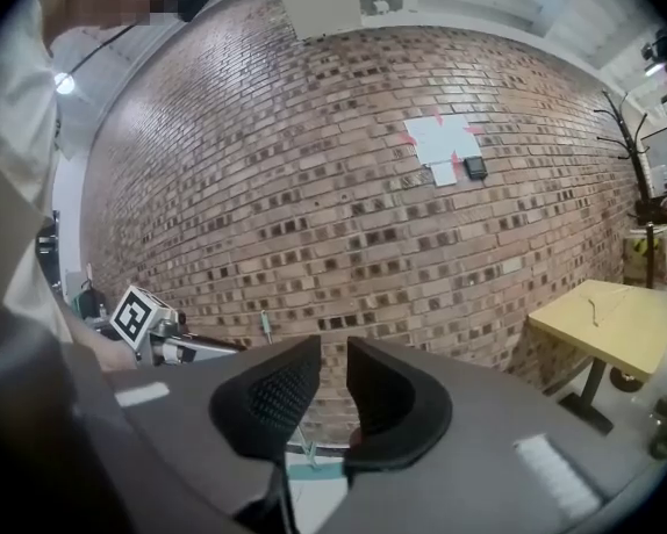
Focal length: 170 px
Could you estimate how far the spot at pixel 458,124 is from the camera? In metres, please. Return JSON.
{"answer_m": 0.512}
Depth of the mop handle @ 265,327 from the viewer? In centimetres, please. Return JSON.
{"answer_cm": 76.2}
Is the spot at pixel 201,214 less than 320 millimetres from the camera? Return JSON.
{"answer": false}
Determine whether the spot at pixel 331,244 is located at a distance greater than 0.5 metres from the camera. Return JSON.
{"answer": true}
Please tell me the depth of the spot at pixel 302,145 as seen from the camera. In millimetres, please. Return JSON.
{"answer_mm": 639}
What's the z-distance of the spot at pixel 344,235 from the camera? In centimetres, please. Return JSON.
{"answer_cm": 65.5}
